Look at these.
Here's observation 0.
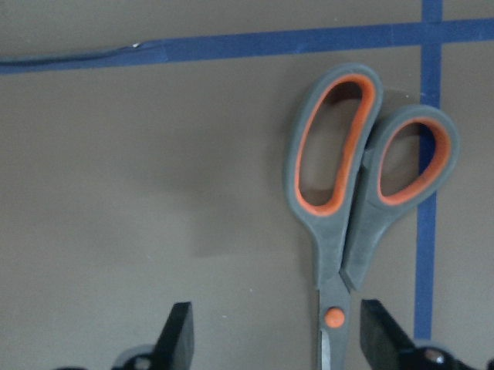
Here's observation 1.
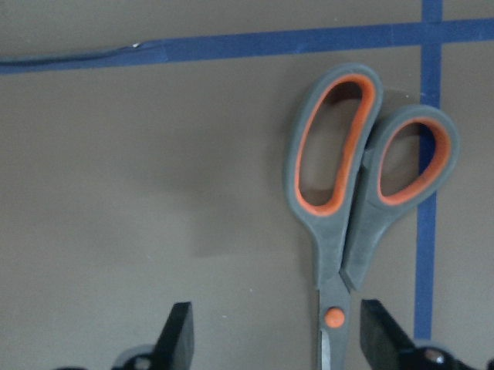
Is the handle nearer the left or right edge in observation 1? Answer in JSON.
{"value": "right"}
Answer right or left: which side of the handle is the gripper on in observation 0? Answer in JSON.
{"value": "left"}
